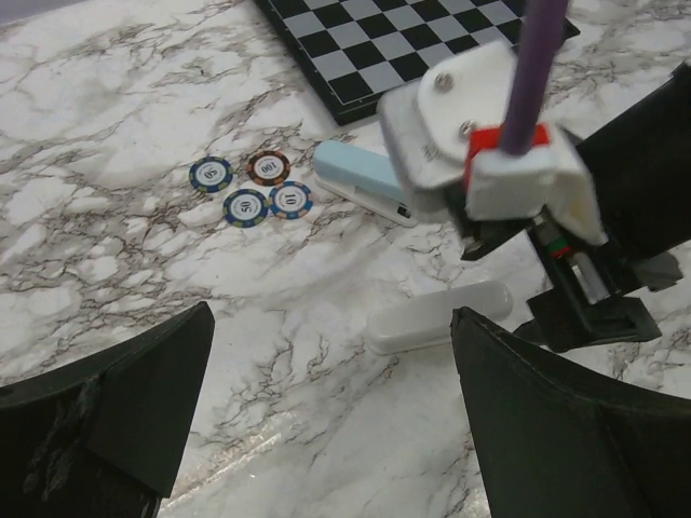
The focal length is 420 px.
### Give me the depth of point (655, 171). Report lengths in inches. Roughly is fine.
6 in.

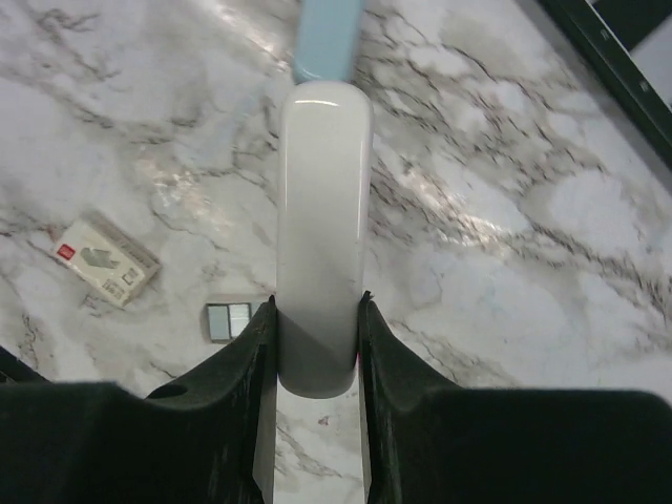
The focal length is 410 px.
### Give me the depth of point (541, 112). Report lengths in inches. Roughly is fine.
10 in.

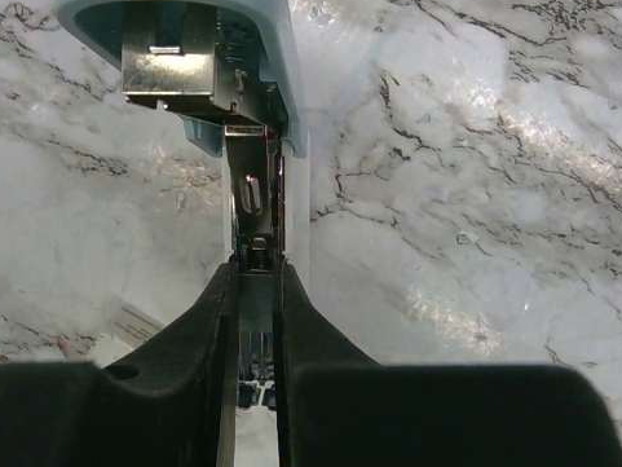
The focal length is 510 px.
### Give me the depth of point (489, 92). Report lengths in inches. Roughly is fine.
7 in.

